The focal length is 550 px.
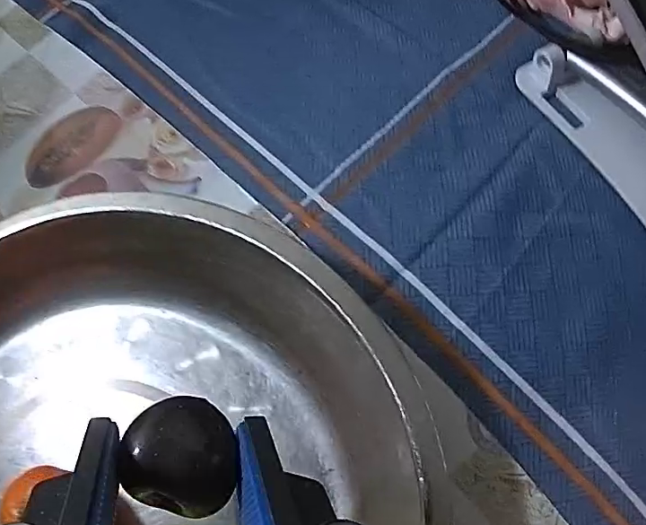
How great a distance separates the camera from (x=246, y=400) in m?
0.184

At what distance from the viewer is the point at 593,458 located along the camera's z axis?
6.67 inches

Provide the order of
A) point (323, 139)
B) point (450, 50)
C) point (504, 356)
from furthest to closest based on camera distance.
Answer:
point (450, 50) > point (323, 139) > point (504, 356)

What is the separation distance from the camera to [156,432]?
0.106 metres

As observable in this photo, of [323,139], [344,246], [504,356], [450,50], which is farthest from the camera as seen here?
[450,50]

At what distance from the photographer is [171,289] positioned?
196 millimetres

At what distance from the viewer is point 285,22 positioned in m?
0.266

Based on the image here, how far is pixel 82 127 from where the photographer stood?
24.2cm

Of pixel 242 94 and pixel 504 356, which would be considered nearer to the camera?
pixel 504 356

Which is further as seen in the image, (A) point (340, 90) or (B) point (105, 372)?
(A) point (340, 90)

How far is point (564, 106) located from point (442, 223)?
92mm

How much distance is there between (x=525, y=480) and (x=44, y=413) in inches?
6.97

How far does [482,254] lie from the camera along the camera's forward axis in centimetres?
20.5

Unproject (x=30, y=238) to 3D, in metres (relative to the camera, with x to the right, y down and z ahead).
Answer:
(-0.108, -0.010, 0.184)

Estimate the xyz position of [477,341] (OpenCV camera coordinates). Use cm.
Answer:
(5.6, 2.7, 19.0)

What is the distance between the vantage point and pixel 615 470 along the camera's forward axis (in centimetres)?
16.7

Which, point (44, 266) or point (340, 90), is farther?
point (340, 90)

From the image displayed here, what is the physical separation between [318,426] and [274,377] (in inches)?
0.92

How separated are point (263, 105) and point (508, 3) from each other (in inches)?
5.84

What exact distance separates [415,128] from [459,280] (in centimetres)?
7.1

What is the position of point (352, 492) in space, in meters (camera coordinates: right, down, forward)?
(0.012, 0.072, 0.165)

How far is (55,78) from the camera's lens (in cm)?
25.9

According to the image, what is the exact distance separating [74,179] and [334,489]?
173 mm
